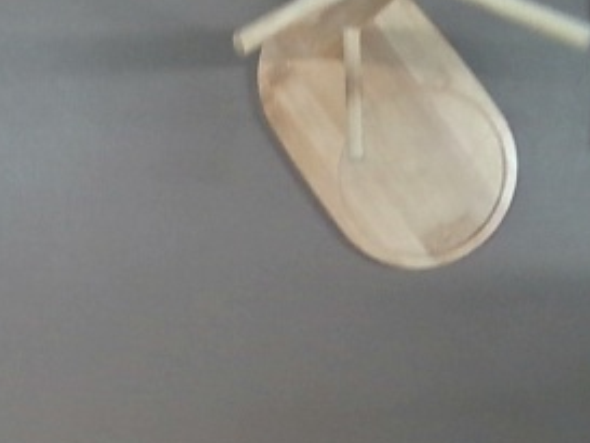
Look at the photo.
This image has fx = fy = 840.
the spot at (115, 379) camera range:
62.0 cm
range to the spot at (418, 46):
62.9 cm
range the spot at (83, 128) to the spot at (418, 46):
24.4 cm
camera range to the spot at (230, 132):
62.4 cm
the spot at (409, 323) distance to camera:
64.7 cm
